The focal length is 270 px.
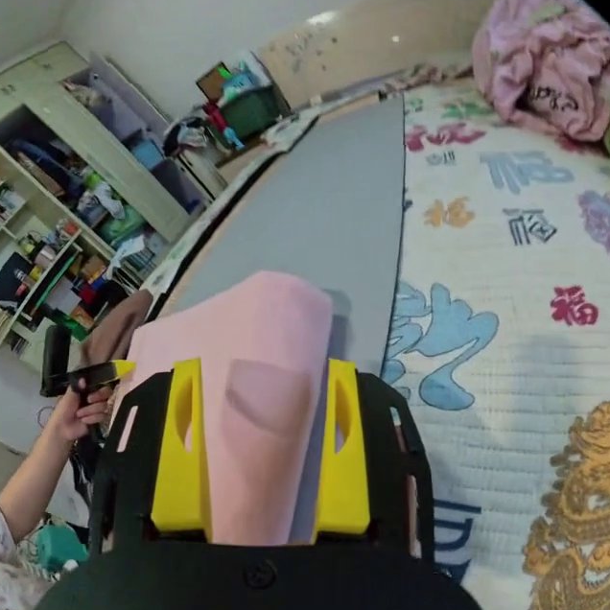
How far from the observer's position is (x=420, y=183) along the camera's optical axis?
1.369 ft

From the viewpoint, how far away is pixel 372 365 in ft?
0.740

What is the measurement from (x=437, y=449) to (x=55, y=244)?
10.060 ft

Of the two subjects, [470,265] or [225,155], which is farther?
[225,155]

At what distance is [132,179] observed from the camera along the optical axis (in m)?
2.328

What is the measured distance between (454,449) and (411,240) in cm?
25.0

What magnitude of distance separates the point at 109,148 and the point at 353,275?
3.095m

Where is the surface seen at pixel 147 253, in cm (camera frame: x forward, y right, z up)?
(255.7, -161.4, 61.0)

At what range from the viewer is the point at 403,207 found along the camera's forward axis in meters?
0.389

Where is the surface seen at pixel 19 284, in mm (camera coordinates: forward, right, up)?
(1572, -2479, 370)

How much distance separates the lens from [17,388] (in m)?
1.701

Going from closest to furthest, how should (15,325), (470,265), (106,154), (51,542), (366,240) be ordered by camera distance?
(470,265)
(366,240)
(51,542)
(15,325)
(106,154)

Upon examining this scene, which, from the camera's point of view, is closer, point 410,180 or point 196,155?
point 410,180

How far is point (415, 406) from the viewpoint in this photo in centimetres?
18.6

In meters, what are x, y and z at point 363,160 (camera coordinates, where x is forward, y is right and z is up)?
(0.592, 0.141, 0.331)

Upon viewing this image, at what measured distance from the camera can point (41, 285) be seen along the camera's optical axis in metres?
1.728

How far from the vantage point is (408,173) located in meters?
0.460

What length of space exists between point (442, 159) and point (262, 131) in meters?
1.971

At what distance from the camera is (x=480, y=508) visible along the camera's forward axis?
11.7cm

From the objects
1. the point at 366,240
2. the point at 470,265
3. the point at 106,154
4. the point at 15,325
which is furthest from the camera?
the point at 106,154

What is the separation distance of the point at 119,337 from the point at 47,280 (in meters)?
2.251

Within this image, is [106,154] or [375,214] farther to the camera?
[106,154]

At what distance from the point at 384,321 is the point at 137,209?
2917 millimetres
